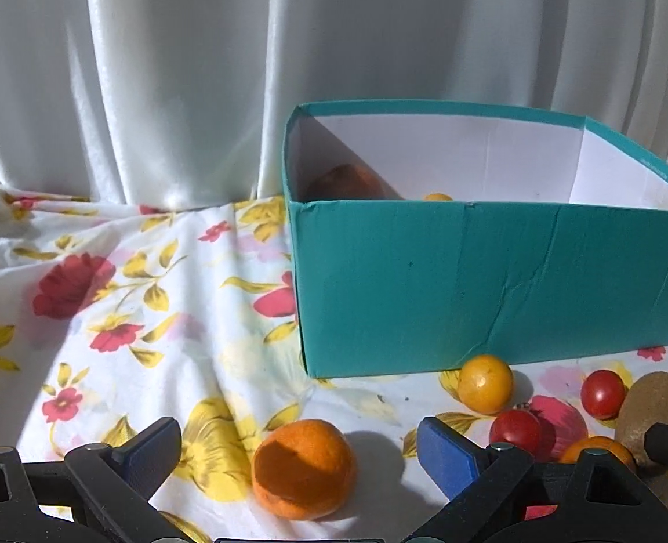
Please report the distance between the lens and pixel [185, 518]. (Unit: centimeters) Number only.

17.1

Depth of pixel [387, 296] from the viewer, in centimeters? Number only.

21.2

How far from pixel [231, 62] is pixel [400, 522], in centimeters? Number only.

38.0

Tell me the distance from the viewpoint to pixel [400, 522]. (Unit: centimeters) Number only.

17.3

Where along the depth axis is pixel [74, 173], counting from the camera, in centimeters? Number only.

39.3

How far does pixel [231, 62] lie from the point of view of this shot, in centimeters? Number only.

36.0

Where along the depth axis is pixel [507, 19], counting from the camera, in centimeters? Number only.

39.3

